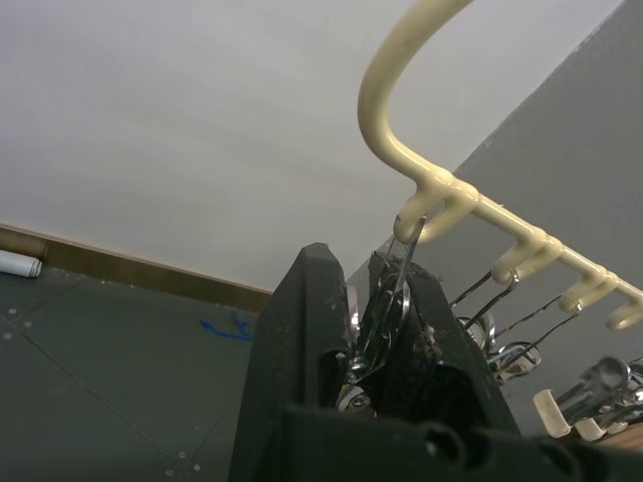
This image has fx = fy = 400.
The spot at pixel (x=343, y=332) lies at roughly 66 millimeters from the camera.
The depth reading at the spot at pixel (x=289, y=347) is 64 millimeters.
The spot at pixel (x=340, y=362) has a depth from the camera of 65 millimeters.
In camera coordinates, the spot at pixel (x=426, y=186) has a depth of 90 millimeters.
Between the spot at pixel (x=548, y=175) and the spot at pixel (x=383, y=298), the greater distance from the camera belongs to the spot at pixel (x=548, y=175).
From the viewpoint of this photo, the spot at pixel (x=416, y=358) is 68 millimeters away.
